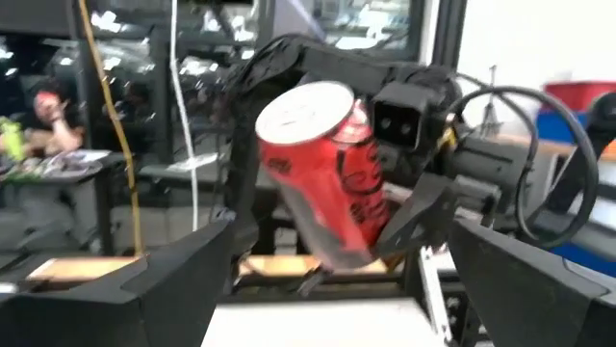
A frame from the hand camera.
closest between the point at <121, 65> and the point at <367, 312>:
The point at <367, 312>
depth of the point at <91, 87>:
259 centimeters
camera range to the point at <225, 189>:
50 centimeters
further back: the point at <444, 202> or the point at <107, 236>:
The point at <107, 236>
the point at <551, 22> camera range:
190 centimeters
